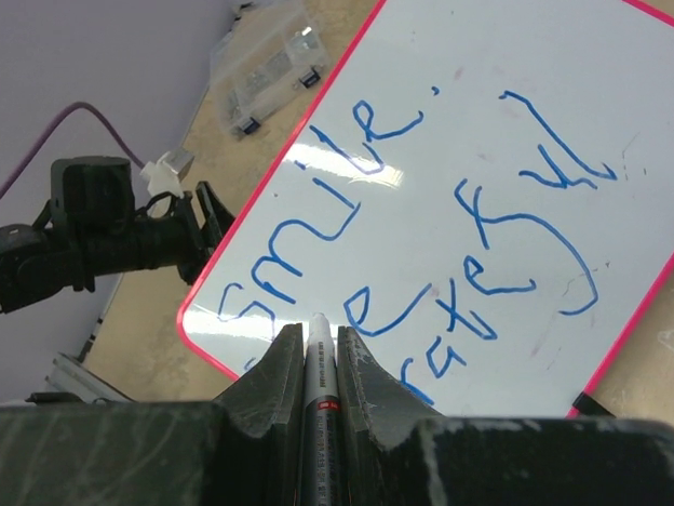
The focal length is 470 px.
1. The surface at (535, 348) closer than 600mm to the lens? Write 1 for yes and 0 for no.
1
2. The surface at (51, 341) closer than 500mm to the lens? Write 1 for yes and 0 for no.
0
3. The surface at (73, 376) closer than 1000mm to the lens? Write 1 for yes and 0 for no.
1
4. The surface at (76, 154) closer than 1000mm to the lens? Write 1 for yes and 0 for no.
1
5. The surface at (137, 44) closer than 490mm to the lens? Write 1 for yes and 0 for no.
0
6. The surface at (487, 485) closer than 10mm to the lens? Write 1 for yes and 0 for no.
0
